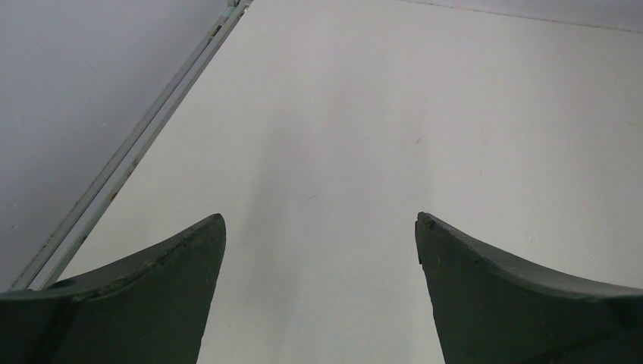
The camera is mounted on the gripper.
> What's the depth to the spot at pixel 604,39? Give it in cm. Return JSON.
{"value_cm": 40.3}
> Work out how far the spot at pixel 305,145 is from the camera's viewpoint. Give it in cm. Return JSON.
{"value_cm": 30.6}
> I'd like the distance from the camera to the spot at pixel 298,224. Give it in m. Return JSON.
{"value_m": 0.261}
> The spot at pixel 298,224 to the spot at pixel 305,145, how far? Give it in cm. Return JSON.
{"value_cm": 8.3}
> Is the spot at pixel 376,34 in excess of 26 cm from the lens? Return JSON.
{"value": true}
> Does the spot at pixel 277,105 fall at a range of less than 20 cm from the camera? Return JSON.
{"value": false}
